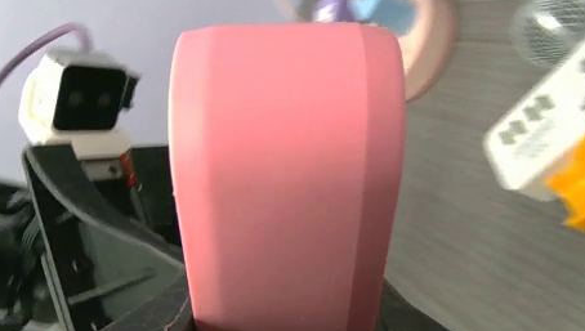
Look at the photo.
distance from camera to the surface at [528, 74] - 0.382 meters
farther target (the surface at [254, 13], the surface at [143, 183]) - the surface at [254, 13]
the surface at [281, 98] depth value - 0.076 meters
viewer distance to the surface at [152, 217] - 0.311 meters
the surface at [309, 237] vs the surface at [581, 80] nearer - the surface at [309, 237]
